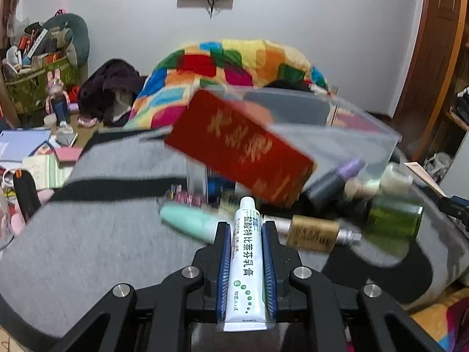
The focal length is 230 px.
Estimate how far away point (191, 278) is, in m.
0.07
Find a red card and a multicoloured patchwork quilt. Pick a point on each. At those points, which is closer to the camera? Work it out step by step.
Red card: at (211, 131), depth ≈ 17.1 cm
Multicoloured patchwork quilt: at (223, 64), depth ≈ 85.6 cm
Depths: 17.1 < 85.6
Closer to the camera: red card
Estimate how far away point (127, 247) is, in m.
0.16
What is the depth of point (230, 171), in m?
0.19
